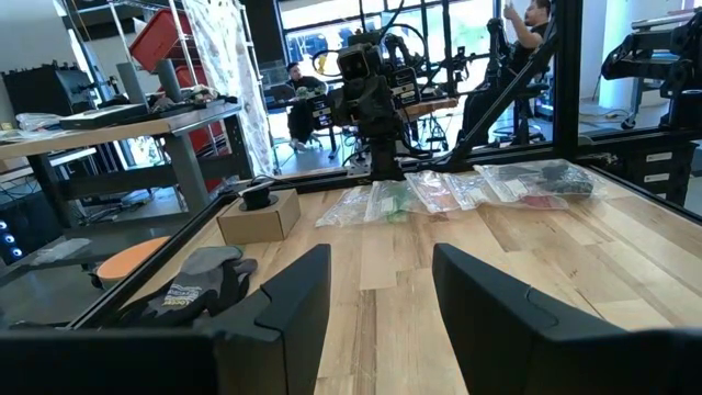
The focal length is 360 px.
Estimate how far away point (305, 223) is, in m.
0.578
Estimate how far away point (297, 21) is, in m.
3.345
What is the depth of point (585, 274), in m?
0.343
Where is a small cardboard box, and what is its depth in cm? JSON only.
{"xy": [264, 225], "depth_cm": 56.9}
